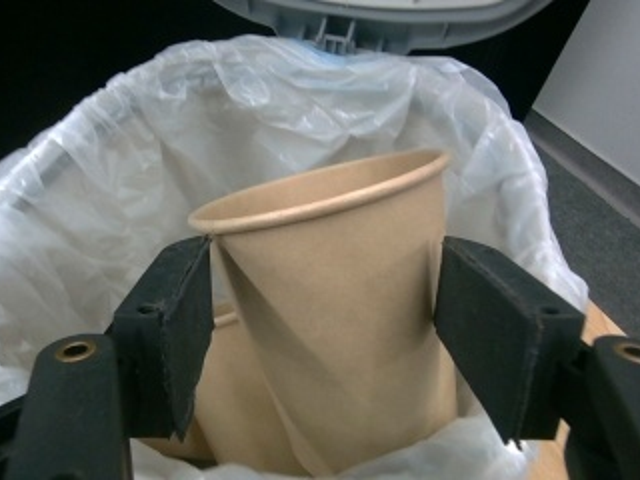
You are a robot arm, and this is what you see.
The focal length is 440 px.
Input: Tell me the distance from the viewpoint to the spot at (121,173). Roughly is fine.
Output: 203 mm
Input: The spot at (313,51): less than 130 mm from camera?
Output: no
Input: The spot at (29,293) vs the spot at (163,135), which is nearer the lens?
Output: the spot at (29,293)
